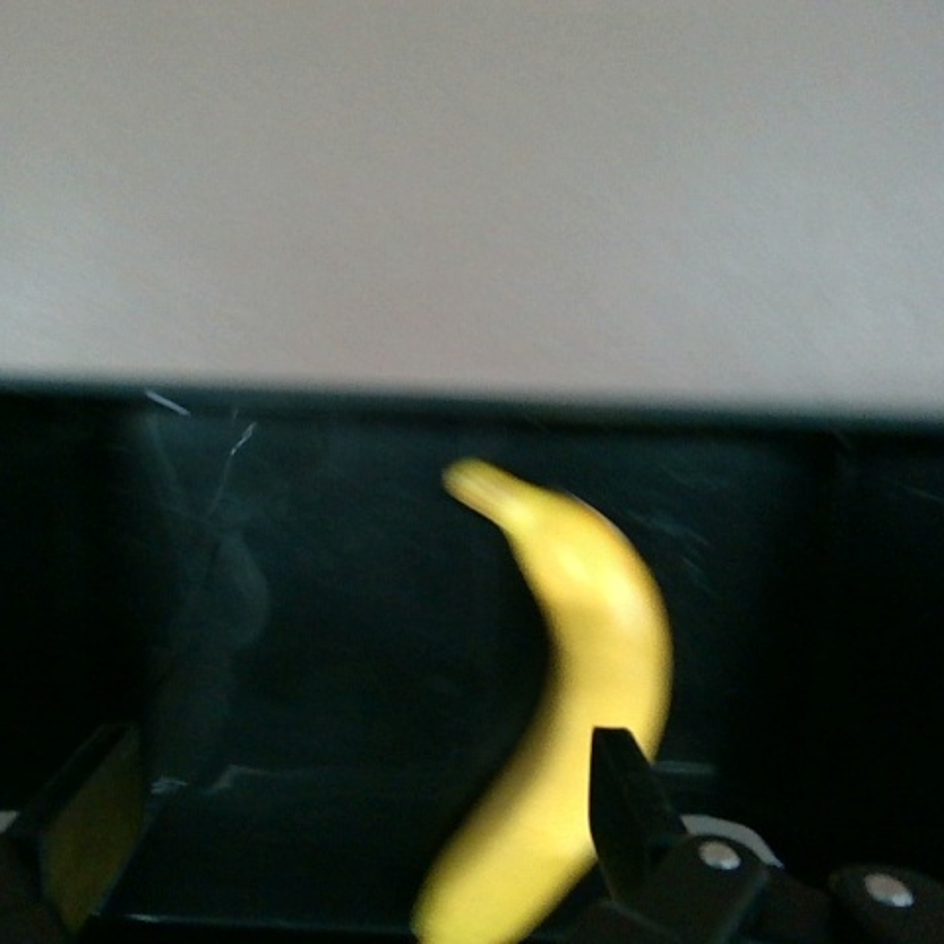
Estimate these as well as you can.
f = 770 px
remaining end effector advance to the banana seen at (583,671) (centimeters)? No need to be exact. Approx. 9 cm
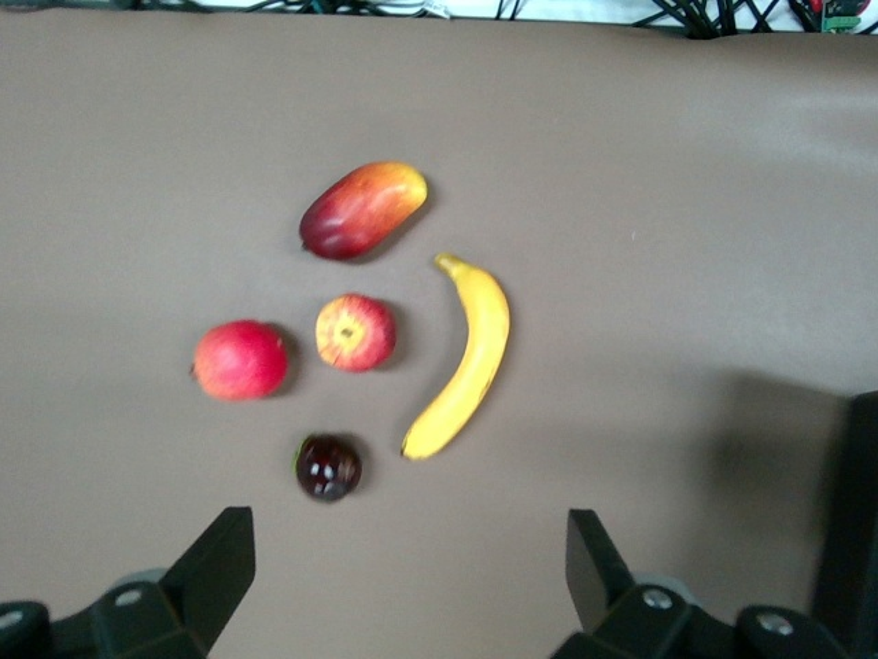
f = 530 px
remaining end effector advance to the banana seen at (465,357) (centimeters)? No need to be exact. Approx. 31 cm
